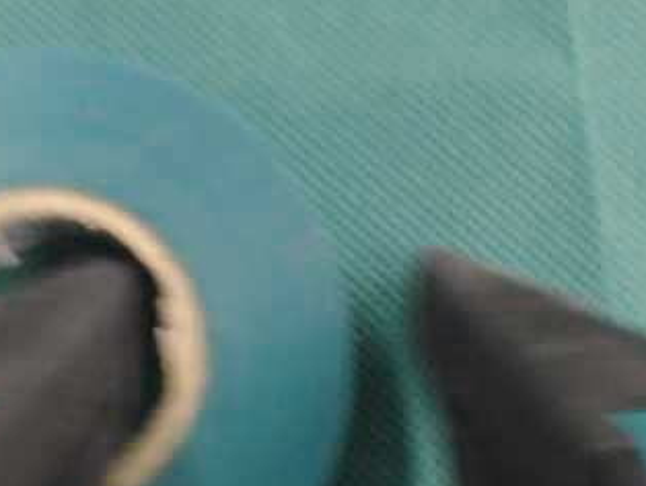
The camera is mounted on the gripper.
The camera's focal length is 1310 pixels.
What's the depth to the teal tape at (268, 338) in m? Number only. 0.142
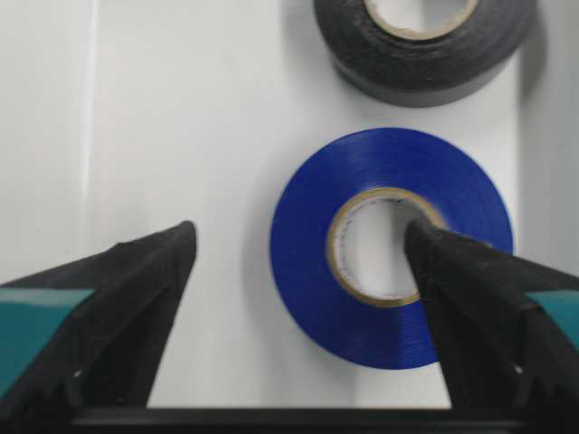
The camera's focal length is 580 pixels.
What's the depth to the blue tape at (391, 249) in m? Number only. 0.190
